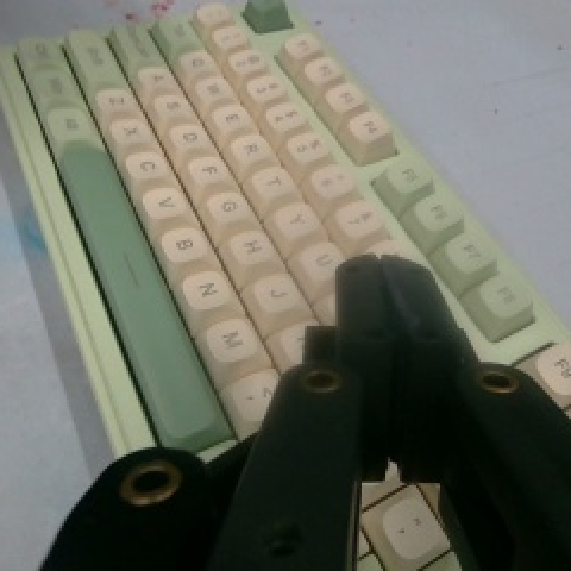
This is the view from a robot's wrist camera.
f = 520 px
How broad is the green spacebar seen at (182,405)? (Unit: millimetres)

18

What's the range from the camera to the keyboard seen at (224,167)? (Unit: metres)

0.187

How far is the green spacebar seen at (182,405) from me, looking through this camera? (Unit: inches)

5.4

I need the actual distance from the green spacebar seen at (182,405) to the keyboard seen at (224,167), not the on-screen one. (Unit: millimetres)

90

